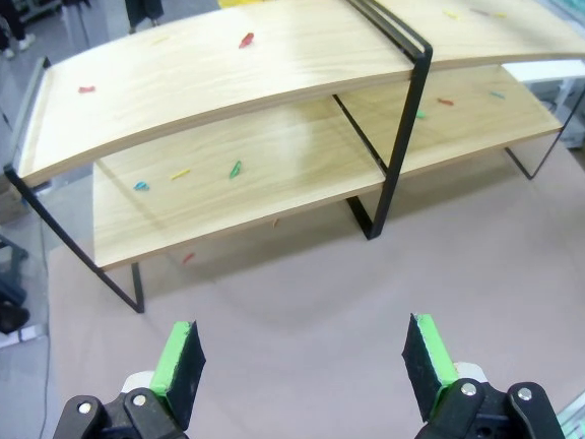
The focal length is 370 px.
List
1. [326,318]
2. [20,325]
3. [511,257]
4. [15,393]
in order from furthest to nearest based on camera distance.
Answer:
[20,325]
[15,393]
[511,257]
[326,318]

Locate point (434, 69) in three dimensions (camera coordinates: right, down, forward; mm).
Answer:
(150, -160, 350)

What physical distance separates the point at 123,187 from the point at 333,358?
1.296 ft

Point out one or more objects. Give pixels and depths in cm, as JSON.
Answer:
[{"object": "shelves", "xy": [276, 71], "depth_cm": 32.8}, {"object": "large beige tabletop", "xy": [397, 274], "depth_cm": 58.3}]

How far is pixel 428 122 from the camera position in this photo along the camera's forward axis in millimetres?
546

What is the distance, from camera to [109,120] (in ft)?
0.994

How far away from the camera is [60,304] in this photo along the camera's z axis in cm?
56.2

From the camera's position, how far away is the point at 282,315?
0.552 m

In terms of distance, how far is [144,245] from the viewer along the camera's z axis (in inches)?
17.32

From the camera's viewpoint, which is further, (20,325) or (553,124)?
(20,325)

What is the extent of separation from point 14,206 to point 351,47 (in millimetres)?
1994

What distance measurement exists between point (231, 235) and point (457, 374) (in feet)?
1.827

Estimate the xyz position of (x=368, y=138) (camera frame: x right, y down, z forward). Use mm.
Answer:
(111, -119, 527)

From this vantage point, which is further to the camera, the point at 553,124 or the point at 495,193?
the point at 495,193

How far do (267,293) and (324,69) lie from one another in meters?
0.362

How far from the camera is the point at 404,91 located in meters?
0.589

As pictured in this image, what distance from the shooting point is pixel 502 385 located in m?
0.472

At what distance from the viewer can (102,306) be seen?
0.561 metres
